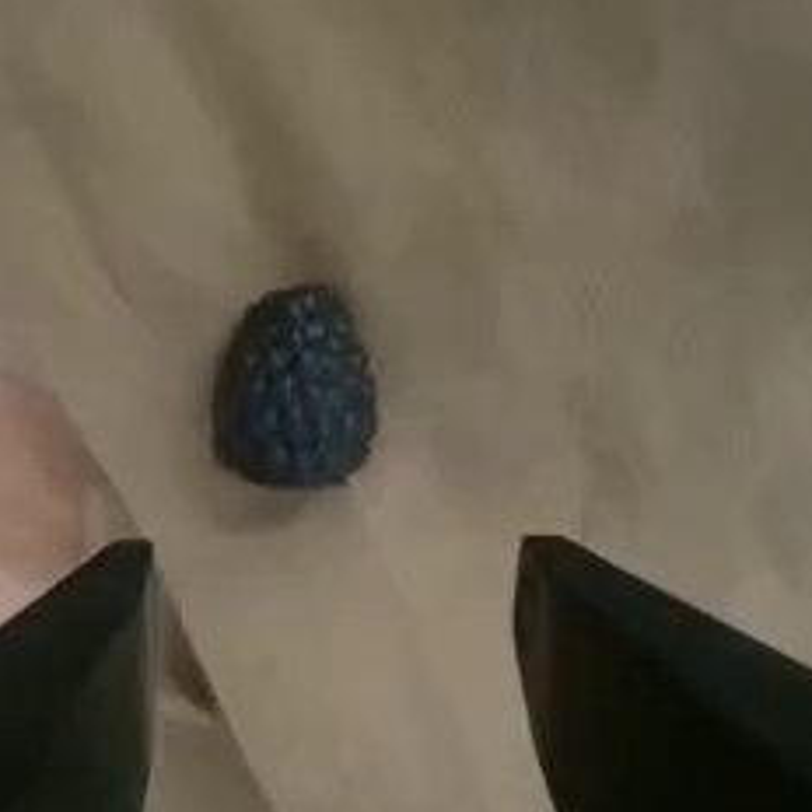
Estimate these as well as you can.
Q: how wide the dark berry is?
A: 23mm
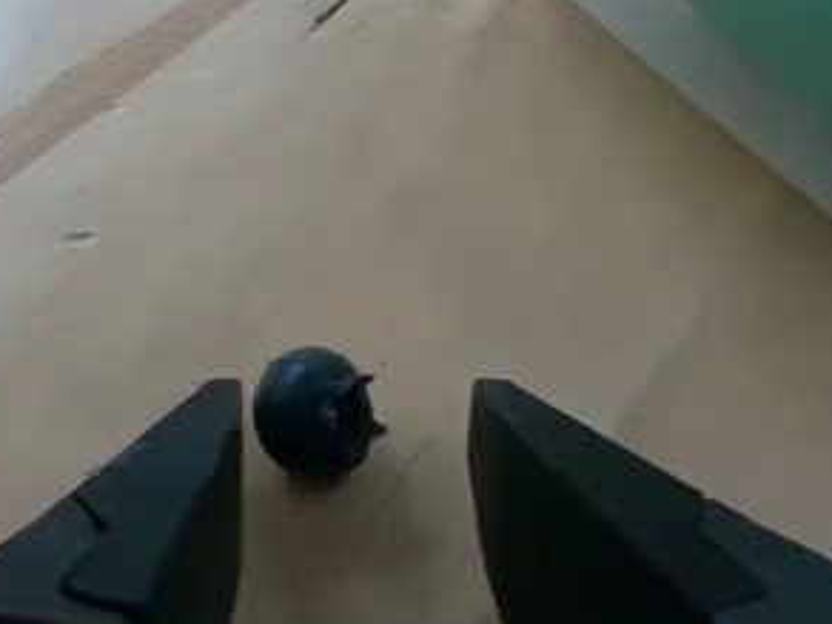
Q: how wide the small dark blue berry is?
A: 16mm
